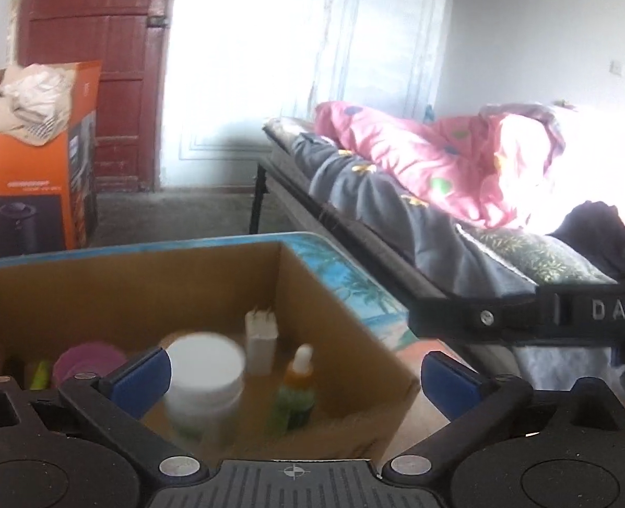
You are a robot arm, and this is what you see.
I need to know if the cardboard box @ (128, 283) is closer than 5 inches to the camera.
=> Nope
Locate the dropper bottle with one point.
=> (297, 395)
